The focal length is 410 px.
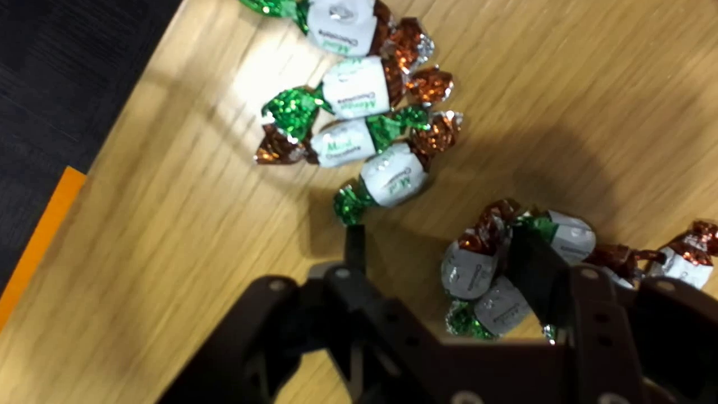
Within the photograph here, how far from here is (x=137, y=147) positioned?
0.158 m

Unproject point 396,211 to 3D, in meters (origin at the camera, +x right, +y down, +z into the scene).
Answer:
(0.014, 0.003, 0.171)

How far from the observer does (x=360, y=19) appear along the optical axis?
0.435 feet

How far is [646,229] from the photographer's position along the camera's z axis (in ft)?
0.584

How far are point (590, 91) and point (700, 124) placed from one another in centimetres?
4.8

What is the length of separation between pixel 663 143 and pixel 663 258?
0.162ft

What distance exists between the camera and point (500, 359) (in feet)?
0.297

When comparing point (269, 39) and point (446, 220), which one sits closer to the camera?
point (269, 39)

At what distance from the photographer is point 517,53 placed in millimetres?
151

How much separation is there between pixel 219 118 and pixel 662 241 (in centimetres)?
19.3

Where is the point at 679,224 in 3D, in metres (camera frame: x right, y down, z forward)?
(0.137, 0.009, 0.178)

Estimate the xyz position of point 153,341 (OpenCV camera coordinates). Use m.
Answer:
(-0.096, 0.063, 0.189)

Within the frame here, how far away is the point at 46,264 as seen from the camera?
173 mm

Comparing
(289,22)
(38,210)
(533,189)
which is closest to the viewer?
(289,22)

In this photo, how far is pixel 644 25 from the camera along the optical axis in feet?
0.491

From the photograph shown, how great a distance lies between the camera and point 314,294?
0.121 metres

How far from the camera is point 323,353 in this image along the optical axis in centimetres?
19.5

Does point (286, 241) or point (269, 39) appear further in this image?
point (286, 241)

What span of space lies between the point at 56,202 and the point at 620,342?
111.6cm

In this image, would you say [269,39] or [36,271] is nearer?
[269,39]

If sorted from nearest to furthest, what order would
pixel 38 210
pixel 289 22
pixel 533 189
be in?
pixel 289 22, pixel 533 189, pixel 38 210

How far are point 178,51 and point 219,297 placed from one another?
0.334ft

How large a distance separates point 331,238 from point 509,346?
0.306 feet
